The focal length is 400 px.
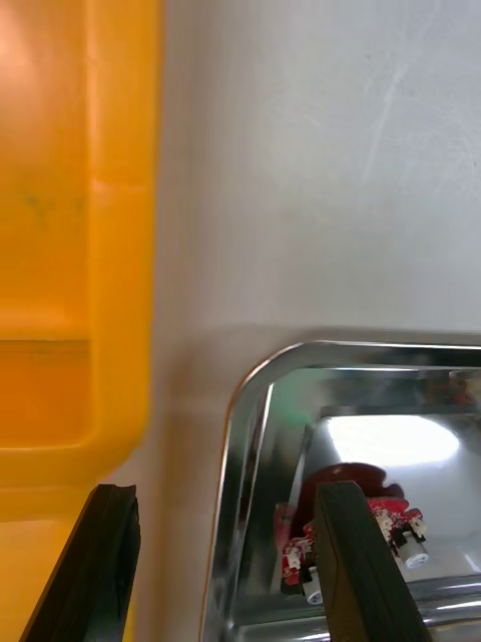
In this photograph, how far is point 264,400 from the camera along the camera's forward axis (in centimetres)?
20.6

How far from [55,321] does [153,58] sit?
119 millimetres

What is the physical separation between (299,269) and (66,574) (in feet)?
0.48

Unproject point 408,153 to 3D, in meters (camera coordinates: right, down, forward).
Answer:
(0.080, -0.071, 0.177)

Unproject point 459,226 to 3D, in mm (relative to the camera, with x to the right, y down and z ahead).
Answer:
(113, -42, 194)

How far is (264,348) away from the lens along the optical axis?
0.20m

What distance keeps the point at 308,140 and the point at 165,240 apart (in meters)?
0.07

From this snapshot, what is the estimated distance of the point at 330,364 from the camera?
0.17 m

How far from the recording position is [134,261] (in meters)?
0.10

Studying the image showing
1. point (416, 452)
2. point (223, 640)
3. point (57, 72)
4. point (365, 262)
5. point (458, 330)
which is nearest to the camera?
point (57, 72)

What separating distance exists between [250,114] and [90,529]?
153mm

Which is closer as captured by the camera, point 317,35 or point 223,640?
point 317,35

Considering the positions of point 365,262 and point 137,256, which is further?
point 365,262

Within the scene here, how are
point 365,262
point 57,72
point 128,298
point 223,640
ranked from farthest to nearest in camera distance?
point 223,640 > point 365,262 > point 57,72 > point 128,298

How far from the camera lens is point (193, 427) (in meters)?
0.21

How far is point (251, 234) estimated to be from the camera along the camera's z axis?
6.99 inches

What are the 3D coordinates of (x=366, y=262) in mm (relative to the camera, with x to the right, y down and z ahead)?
(66, -24, 192)

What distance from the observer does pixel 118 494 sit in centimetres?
9.5

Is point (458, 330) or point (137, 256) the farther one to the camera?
point (458, 330)

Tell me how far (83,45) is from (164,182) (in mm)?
54

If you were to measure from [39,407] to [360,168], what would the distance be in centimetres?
16.2

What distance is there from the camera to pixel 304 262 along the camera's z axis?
0.19m

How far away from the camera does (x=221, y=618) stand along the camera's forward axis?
0.25 m
